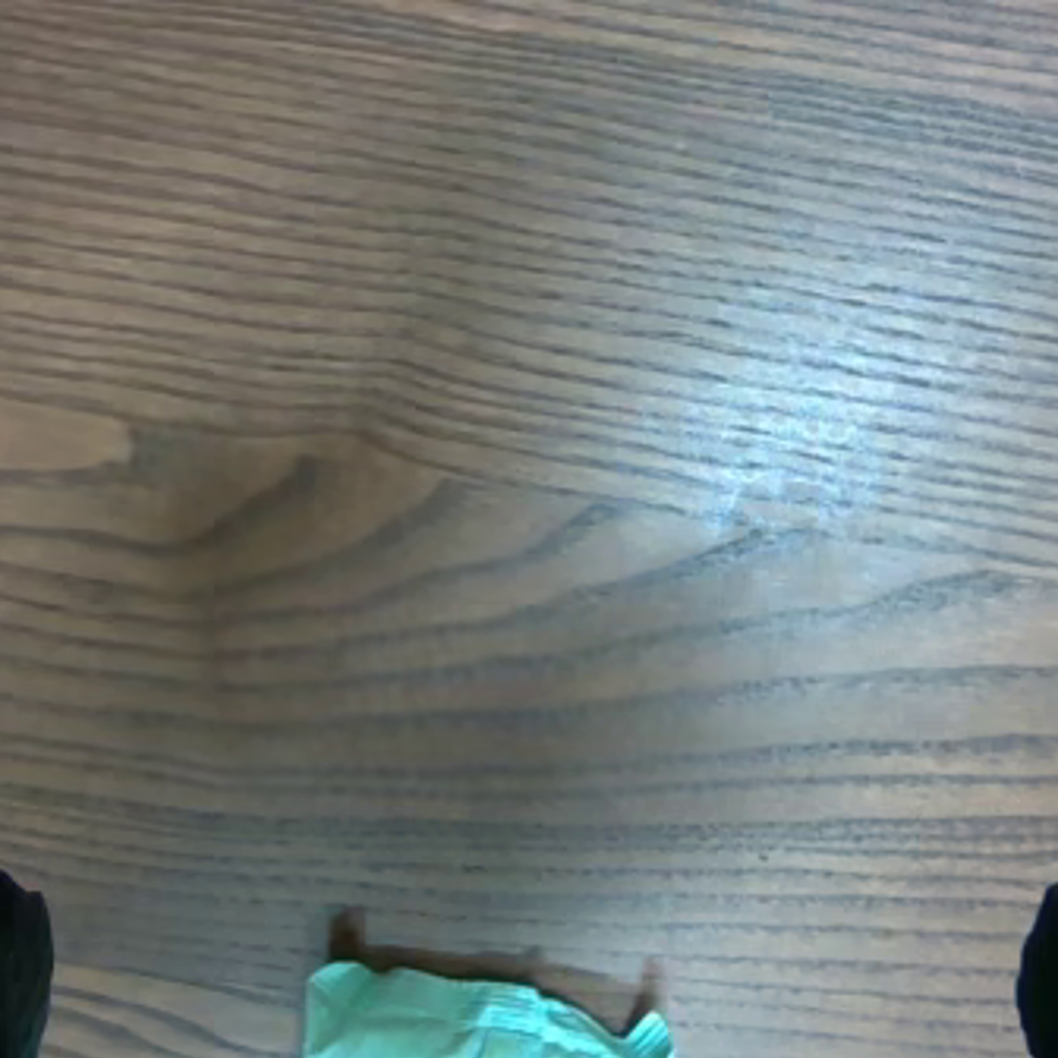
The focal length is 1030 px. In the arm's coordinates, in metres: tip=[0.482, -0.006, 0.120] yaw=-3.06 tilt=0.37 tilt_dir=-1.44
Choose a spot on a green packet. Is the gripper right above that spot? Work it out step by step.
Green packet: pixel (442, 1056)
Spot straight below the gripper: (527, 674)
Error right in the image ≈ -0.017 m
Error up in the image ≈ -0.076 m
Image right, in the arm's axes = (cos(yaw), sin(yaw)) = (cos(-3.06), sin(-3.06)) = (-0.997, -0.082)
Image up, in the arm's axes = (-sin(yaw), cos(yaw)) = (0.082, -0.997)
Move = error right · image right + error up · image up = -0.017 · (-0.997, -0.082) + (-0.076) · (0.082, -0.997) = (0.011, 0.077) m
Goal = tip + move = (0.482, -0.006) + (0.011, 0.077) = (0.493, 0.071) m
Distance to move = √(0.011² + 0.077²) = 0.078 m
Lined up (within 0.02 m)? 0.078 ≥ 0.02, so no
